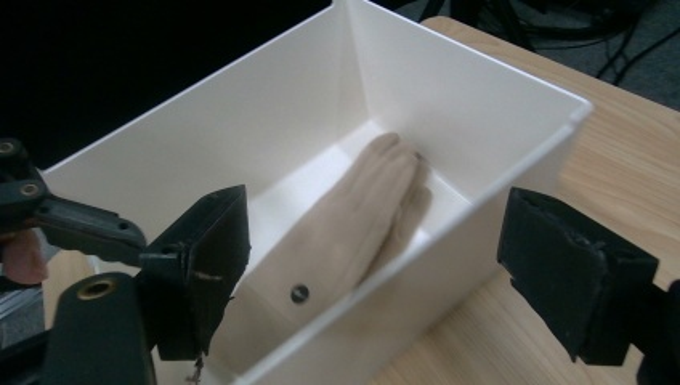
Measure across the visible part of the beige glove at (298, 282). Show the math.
Physical size ≈ 22.3 cm
Edges: (223, 363), (416, 157)
Size in the image = sqrt((416 - 223)^2 + (363 - 157)^2) = 282 px
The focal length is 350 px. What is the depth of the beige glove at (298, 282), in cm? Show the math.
Depth = focal length * physical size / size in the image = 350 * 22.3 / 282 = 27.7 cm
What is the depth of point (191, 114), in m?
0.275
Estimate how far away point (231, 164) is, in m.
0.322
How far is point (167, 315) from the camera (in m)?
0.066
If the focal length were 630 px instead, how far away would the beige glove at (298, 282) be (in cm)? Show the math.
Depth = focal length * physical size / size in the image = 630 * 22.3 / 282 = 49.8 cm
